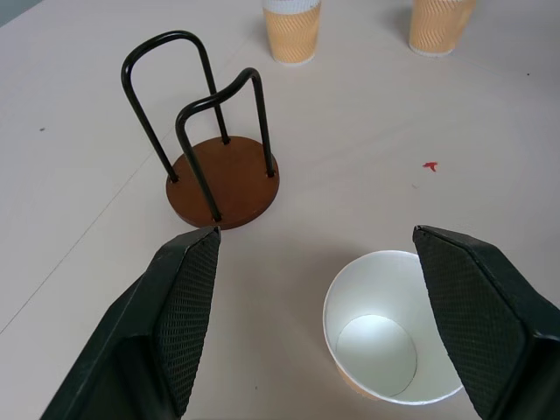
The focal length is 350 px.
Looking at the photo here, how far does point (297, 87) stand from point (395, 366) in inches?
11.97

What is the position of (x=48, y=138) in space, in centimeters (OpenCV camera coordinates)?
(-26.6, -8.4, 39.1)

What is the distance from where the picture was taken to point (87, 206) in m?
0.33

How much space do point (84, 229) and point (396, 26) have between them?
0.44 m

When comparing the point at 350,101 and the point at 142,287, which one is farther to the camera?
the point at 350,101

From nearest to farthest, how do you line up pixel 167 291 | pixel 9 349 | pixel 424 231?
1. pixel 167 291
2. pixel 424 231
3. pixel 9 349

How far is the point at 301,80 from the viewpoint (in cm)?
40.2

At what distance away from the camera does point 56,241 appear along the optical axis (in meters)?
0.32

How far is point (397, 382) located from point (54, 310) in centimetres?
27.2

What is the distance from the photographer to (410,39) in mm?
406

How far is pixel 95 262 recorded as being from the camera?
30.0 cm

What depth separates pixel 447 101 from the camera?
36.0cm

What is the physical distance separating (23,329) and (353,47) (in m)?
0.45

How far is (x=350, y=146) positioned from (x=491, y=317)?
11.27 inches

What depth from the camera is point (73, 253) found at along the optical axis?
0.31m

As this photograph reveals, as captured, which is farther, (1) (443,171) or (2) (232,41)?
(2) (232,41)

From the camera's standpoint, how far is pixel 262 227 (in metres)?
0.30

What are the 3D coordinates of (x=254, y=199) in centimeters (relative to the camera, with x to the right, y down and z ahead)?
(-2.3, -1.1, 30.6)

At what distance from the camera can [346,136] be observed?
0.35m

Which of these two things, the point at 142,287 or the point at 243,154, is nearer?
the point at 142,287

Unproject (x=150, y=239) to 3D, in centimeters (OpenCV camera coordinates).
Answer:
(-11.5, 2.5, 30.5)

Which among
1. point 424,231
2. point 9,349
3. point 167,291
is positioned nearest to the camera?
point 167,291

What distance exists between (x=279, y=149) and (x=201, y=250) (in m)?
0.27
